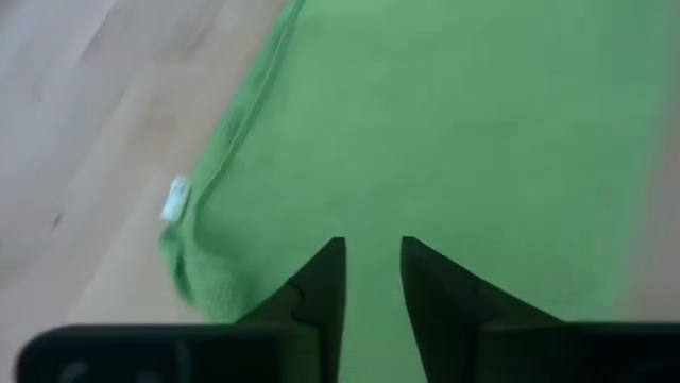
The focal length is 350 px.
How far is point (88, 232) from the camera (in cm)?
18.6
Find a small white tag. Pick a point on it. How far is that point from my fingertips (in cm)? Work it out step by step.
Where the fingertips would meet: at (374, 254), depth ≈ 11.0 cm
Small white tag: at (174, 199), depth ≈ 18.4 cm
Ahead = object depth - fingertip depth = 18.4 - 11.0 = 7.4 cm
Right of the fingertips ≈ -10.0 cm
Down from the fingertips ≈ -1.6 cm
Straight-line distance = √(ahead² + right² + down²) = √(7.4² + (-10.0)² + (-1.6)²) = 12.5 cm
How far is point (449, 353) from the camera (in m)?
0.072
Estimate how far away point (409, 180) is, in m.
0.168
